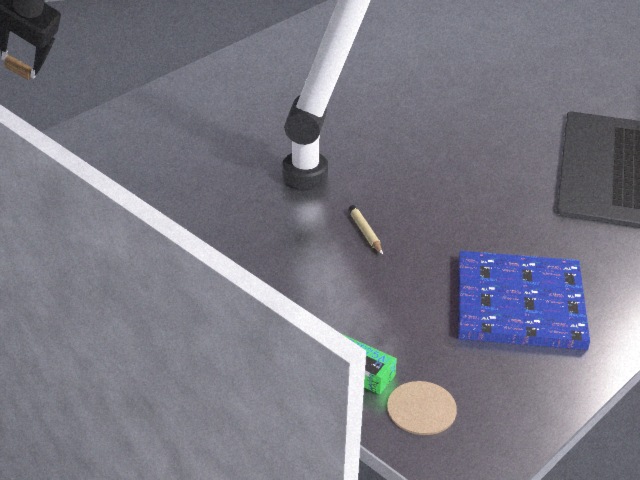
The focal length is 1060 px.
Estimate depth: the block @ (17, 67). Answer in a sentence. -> The camera sees the block @ (17, 67) at a depth of 1.92 meters.
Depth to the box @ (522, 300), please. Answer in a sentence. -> The distance between the lens and the box @ (522, 300) is 1.69 meters.
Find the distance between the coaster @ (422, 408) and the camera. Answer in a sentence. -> The coaster @ (422, 408) lies at roughly 1.53 meters from the camera.
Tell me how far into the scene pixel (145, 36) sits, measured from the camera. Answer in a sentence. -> The z-distance from the camera to pixel (145, 36) is 4.11 meters.
